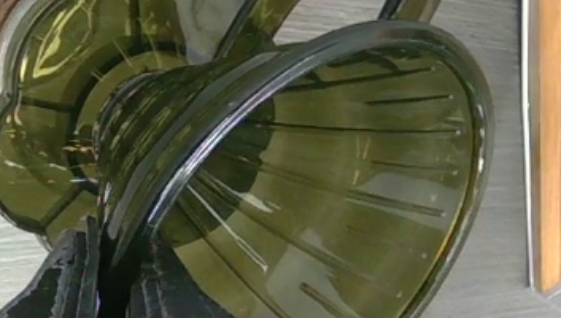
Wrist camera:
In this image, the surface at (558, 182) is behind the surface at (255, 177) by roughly 39.1 cm.
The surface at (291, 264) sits 18.2 cm from the camera.
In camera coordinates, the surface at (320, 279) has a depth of 18.1 cm.
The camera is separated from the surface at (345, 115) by 17.5 cm.
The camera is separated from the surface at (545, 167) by 55.8 cm.
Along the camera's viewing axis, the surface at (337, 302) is 17.9 cm out.
